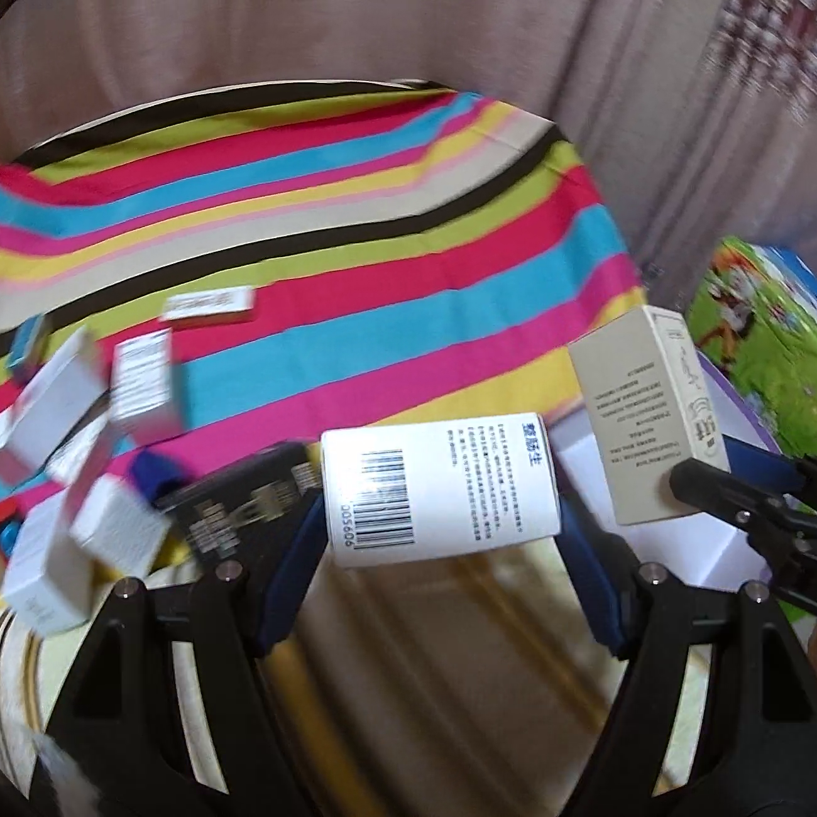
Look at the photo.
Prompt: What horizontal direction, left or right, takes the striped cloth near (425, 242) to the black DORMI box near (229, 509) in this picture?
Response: left

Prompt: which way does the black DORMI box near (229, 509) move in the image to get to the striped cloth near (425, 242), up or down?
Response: up

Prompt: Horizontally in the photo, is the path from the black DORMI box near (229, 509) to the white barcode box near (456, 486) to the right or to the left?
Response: right

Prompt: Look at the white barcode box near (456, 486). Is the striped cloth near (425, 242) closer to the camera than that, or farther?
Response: farther

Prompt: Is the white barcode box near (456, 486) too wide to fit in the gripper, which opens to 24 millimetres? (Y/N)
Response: Y

